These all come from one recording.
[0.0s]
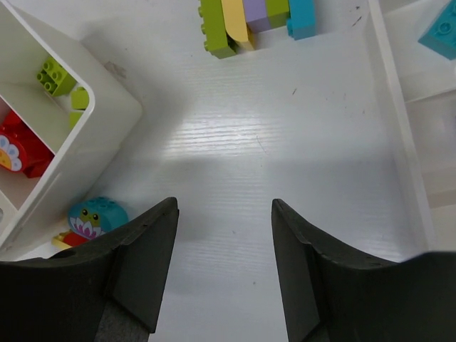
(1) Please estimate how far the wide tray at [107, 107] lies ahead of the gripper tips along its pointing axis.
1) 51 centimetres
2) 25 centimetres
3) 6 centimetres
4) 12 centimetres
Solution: 4
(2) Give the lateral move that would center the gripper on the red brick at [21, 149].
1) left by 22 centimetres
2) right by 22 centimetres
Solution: 1
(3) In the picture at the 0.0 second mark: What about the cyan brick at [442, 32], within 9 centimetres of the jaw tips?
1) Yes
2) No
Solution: 2
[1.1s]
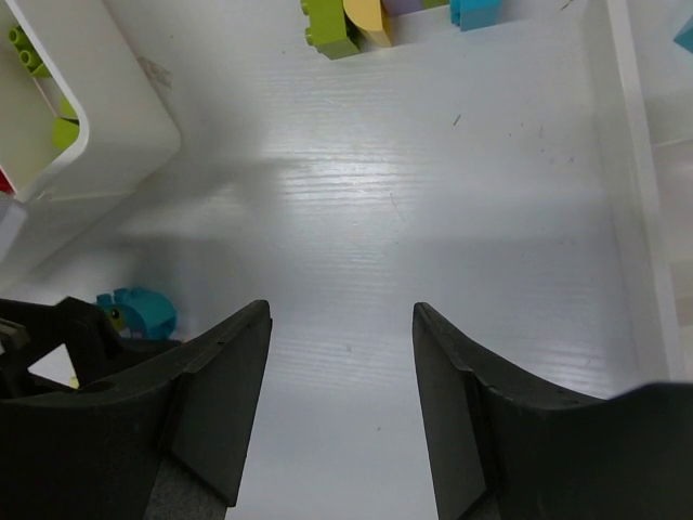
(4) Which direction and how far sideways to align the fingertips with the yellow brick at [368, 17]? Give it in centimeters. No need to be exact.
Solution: right by 1 centimetre
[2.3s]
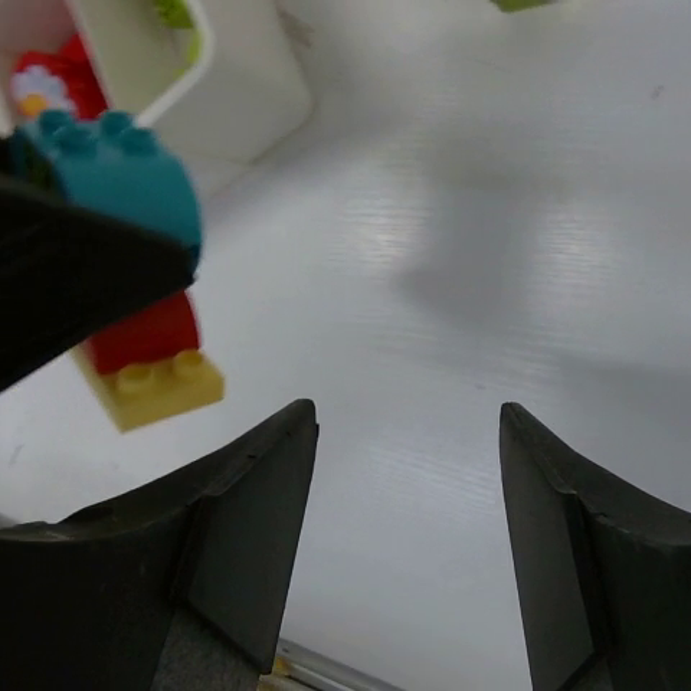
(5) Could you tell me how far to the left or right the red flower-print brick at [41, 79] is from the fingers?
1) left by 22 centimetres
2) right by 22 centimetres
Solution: 1
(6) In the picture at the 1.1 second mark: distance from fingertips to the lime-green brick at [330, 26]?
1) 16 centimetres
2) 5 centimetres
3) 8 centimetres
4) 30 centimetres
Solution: 1
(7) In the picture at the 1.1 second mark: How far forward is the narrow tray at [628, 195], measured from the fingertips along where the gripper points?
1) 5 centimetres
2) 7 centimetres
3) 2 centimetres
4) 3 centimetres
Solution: 2
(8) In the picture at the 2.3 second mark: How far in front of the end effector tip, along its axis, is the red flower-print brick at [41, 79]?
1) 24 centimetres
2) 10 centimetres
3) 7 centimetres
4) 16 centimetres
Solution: 1
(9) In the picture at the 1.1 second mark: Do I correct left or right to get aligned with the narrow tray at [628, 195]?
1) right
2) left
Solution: 1
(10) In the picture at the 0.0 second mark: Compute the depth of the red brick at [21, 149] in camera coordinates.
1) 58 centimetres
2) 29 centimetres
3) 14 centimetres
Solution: 2
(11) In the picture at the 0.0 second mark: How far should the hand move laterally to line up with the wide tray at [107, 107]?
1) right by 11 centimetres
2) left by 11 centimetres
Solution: 2
